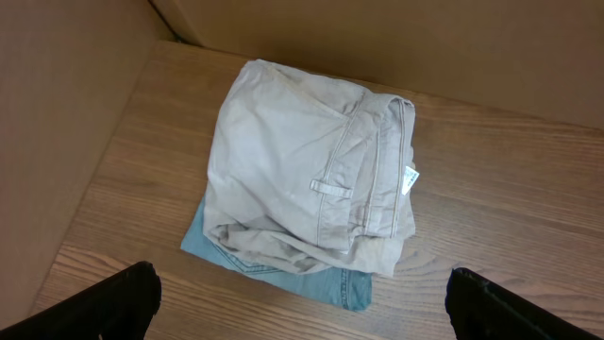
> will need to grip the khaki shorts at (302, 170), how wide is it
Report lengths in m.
0.280
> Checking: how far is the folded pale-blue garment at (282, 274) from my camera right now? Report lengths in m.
0.398
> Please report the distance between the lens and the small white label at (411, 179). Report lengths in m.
0.420
